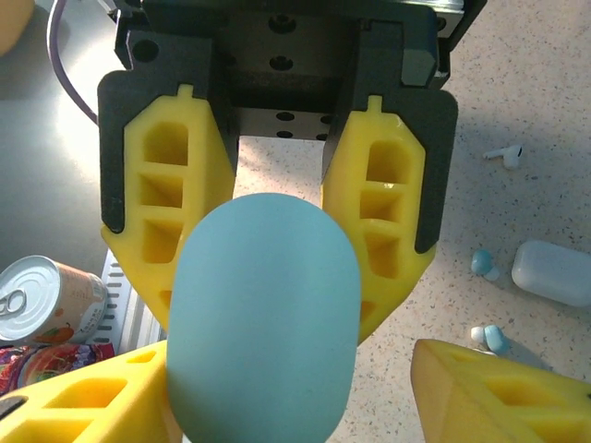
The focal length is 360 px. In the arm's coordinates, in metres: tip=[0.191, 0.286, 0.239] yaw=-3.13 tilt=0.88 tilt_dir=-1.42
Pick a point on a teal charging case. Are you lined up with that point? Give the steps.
Teal charging case: at (263, 314)
Where the gripper would land if lowered straight down: (302, 359)
Gap right in the image ~ -0.003 m
Gap up in the image ~ 0.008 m
Image right, in the arm's axes = (cos(yaw), sin(yaw)) = (cos(-3.13), sin(-3.13)) = (-1.000, -0.012)
Image up, in the arm's axes = (-sin(yaw), cos(yaw)) = (0.012, -1.000)
Move = gap right * image right + gap up * image up = -0.003 * (-1.000, -0.012) + 0.008 * (0.012, -1.000) = (0.003, -0.008) m
Goal = tip + move = (0.191, 0.286) + (0.003, -0.008) = (0.194, 0.278) m
Distance to move = sqrt(0.003**2 + (-0.008)**2) = 0.009 m
Lined up (within 0.02 m)? 0.009 < 0.02, so yes
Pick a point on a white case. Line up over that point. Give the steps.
White case: at (554, 272)
Where the gripper would land if lowered straight down: (302, 359)
Gap right in the image ~ 0.167 m
Gap up in the image ~ 0.073 m
Image right, in the arm's axes = (cos(yaw), sin(yaw)) = (cos(-3.13), sin(-3.13)) = (-1.000, -0.012)
Image up, in the arm's axes = (-sin(yaw), cos(yaw)) = (0.012, -1.000)
Move = gap right * image right + gap up * image up = 0.167 * (-1.000, -0.012) + 0.073 * (0.012, -1.000) = (-0.166, -0.075) m
Goal = tip + move = (0.191, 0.286) + (-0.166, -0.075) = (0.025, 0.211) m
Distance to move = sqrt((-0.166)**2 + (-0.075)**2) = 0.182 m
Lined up to begin with (within 0.02 m)? 0.182 >= 0.02, so no
